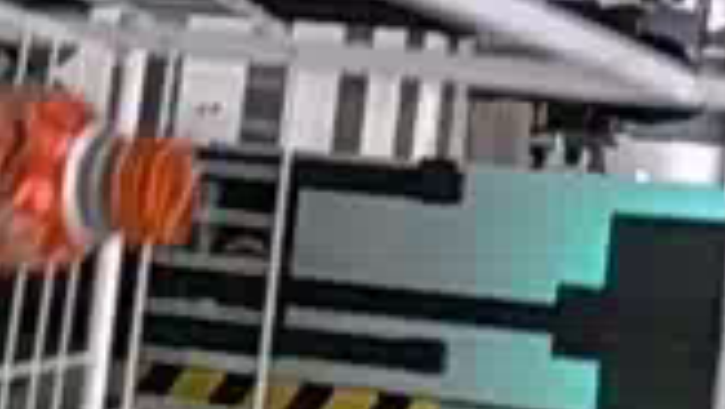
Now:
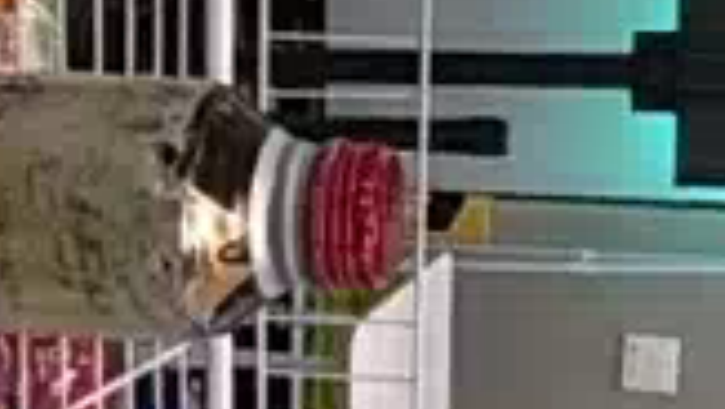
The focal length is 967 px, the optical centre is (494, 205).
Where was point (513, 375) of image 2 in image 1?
out of view
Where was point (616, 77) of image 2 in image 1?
[540, 324]
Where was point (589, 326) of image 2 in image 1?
out of view
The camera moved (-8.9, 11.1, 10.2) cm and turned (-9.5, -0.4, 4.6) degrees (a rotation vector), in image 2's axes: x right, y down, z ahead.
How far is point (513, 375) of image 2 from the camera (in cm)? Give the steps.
Match in image 1: out of view, so can't triangulate
Depth by eye ≈ 220.1 cm
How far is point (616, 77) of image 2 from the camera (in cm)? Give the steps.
Match in image 1: (540, 324)
Lens distortion: small
Without the rotation = (540, 324) rotated by (9.5, 0.4, -4.6) degrees = (549, 159)
Disparity in y = 159 − 77 = 82 px
Pixels from centre = 159 − 205 = -46 px
Depth = (focal length × move down − pixels from centre × move ahead) / disparity = (967 × 11.1 − (-46) × 10.2) / 82 = (10733.7 − (-469.2)) / 82 = 11202.9 / 82 = 136.6 cm
